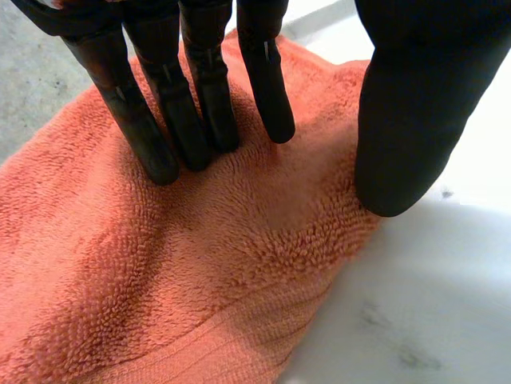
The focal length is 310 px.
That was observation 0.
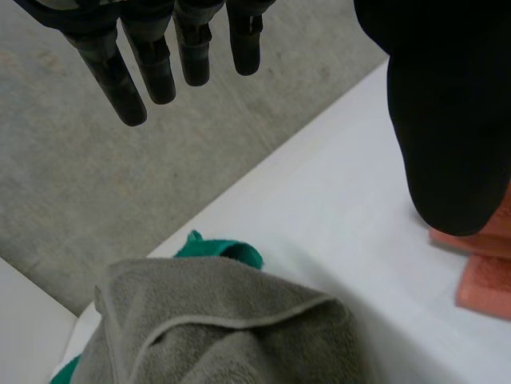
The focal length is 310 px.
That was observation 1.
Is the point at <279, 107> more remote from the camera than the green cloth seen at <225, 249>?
yep

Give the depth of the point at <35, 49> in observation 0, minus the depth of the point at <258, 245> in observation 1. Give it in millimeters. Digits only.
151

